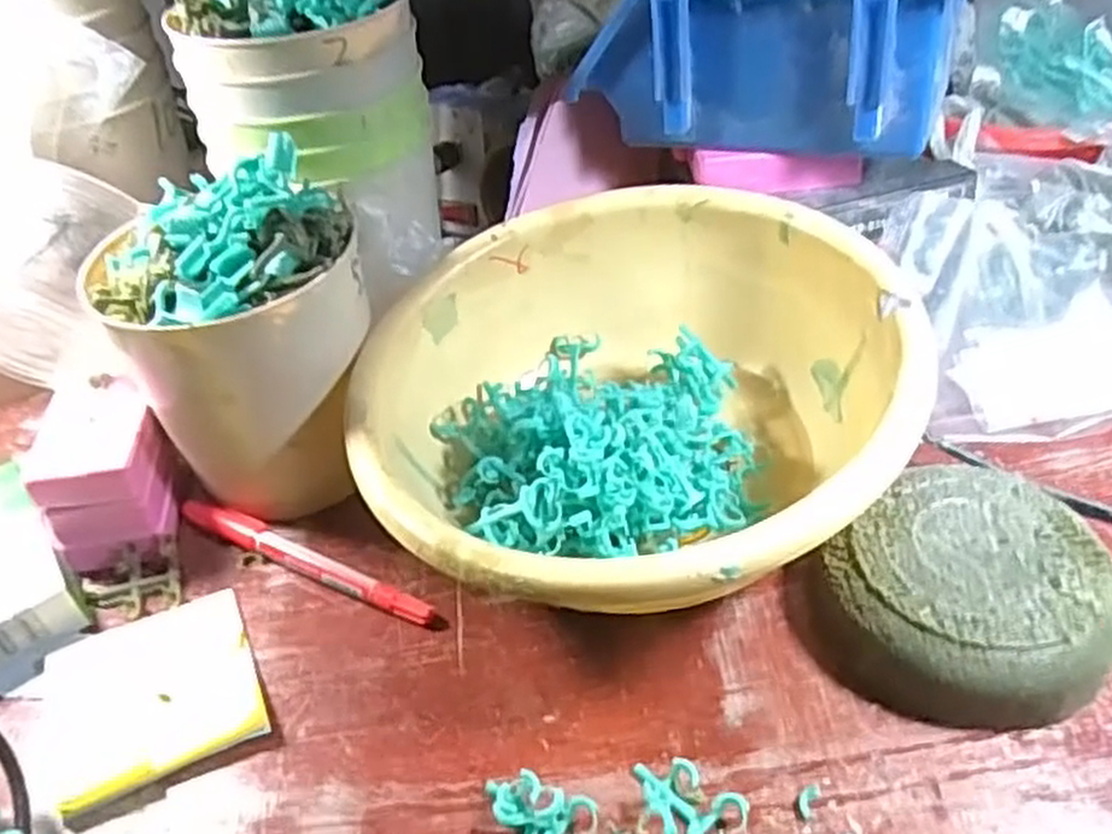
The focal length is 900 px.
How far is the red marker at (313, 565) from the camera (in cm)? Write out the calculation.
Opposite edges: (183, 505), (445, 621)
True span across the line of sight ≈ 12.7 cm
Span in pixels = sqrt((445 - 183)^2 + (621 - 505)^2) = 287 px
Depth = focal length * true span / span in pixels = 900 * 12.7 / 287 = 39.8 cm
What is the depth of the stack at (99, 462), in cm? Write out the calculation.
Opposite edges: (99, 380), (99, 571)
True span across the line of sight ≈ 8.8 cm
Span in pixels = 571 - 380 = 191 px
Depth = focal length * true span / span in pixels = 900 * 8.8 / 191 = 41.5 cm
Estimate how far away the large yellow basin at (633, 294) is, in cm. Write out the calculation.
Opposite edges: (348, 398), (937, 398)
True span across the line of sight ≈ 25.2 cm
Span in pixels = 937 - 348 = 589 px
Depth = focal length * true span / span in pixels = 900 * 25.2 / 589 = 38.5 cm
